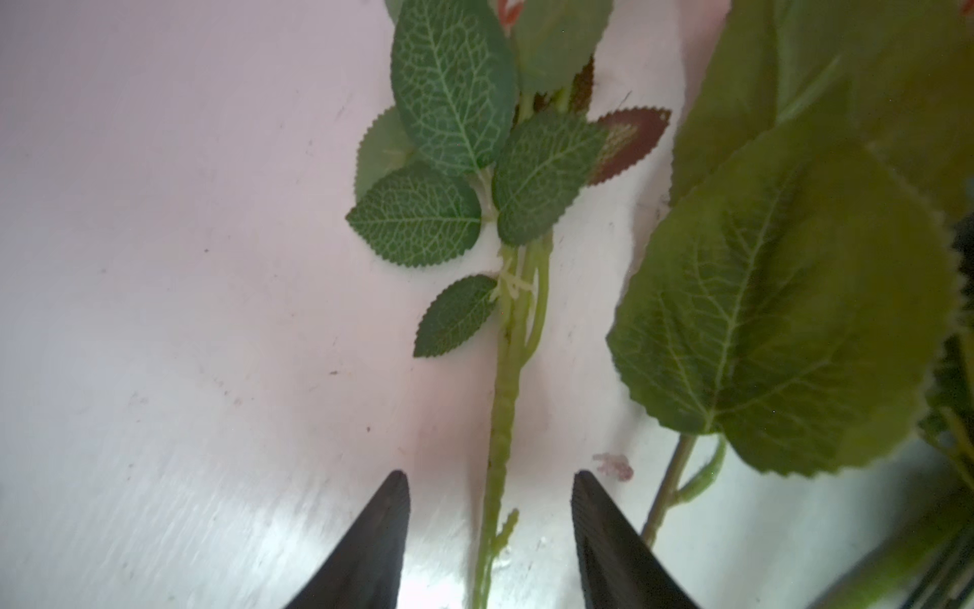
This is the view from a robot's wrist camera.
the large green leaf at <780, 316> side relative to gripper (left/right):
right
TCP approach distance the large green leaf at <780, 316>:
0.9cm
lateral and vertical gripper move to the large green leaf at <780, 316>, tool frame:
right 7.0cm, then up 4.8cm
